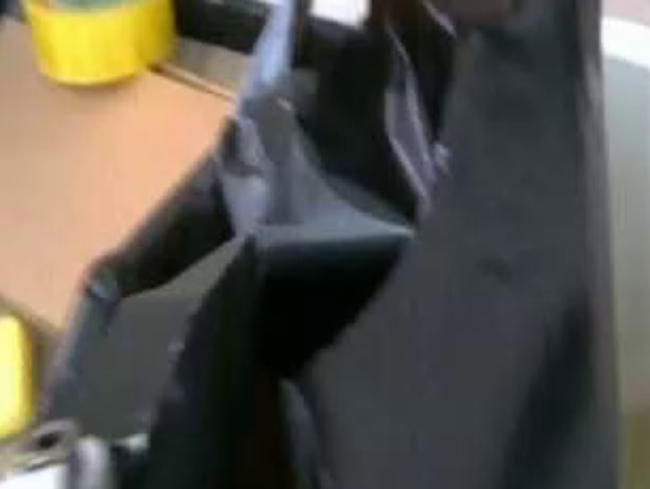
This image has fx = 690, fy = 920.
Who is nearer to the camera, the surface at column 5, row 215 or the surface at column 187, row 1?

surface at column 5, row 215

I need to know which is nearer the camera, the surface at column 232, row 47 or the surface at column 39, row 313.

surface at column 39, row 313

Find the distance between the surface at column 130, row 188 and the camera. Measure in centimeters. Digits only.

53.7

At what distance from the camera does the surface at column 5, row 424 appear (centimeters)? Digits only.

52.0

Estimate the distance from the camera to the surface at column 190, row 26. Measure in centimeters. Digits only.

68.5

